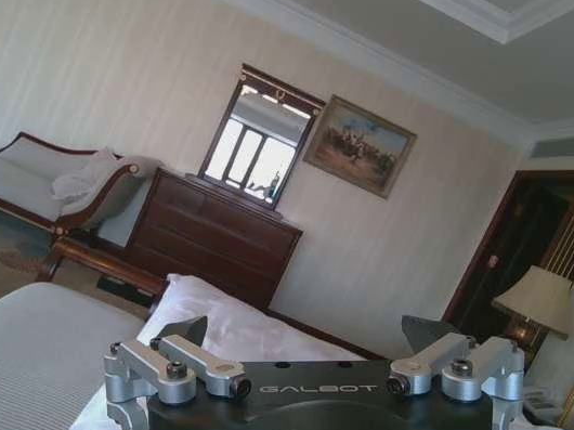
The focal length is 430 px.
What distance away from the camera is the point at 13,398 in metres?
0.934

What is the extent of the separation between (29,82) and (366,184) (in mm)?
2812

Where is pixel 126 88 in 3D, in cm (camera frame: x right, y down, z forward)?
(-127.8, -100.6, 339.0)

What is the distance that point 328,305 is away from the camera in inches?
146.73

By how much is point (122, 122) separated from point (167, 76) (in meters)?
0.515

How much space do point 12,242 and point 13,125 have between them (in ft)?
3.522

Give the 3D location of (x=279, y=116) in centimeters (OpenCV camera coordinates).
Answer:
(-5.9, -80.1, 349.7)

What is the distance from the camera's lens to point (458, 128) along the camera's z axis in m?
3.669

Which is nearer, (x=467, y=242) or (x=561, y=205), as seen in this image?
(x=561, y=205)

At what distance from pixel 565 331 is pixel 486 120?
195.6cm

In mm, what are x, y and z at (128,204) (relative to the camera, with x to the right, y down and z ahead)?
(-1274, -87, 3408)

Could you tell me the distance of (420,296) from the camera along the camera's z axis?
3.787 m

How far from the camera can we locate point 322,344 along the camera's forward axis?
1652mm

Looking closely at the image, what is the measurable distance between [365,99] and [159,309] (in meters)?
2.722

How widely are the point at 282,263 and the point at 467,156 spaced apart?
188.1 centimetres

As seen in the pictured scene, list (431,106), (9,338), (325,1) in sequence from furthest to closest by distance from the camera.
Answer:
(431,106), (325,1), (9,338)

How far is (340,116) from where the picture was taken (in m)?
3.568

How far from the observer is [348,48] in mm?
3510

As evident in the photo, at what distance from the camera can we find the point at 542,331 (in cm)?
267.7

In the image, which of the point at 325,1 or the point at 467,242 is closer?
the point at 325,1

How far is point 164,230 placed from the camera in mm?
3083

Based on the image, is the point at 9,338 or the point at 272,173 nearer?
the point at 9,338

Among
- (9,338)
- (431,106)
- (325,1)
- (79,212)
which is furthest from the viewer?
(431,106)
